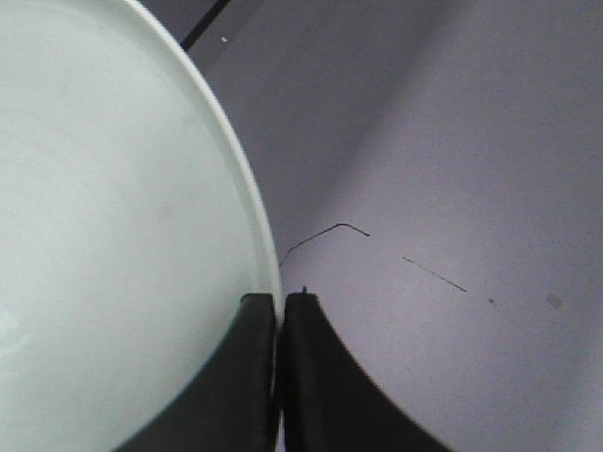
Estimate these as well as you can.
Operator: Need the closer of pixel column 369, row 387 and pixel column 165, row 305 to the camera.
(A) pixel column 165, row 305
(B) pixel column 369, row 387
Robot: (B)
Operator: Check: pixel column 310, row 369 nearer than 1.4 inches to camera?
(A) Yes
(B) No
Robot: (B)
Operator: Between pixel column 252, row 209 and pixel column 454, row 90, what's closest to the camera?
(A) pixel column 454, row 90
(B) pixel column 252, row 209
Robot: (B)
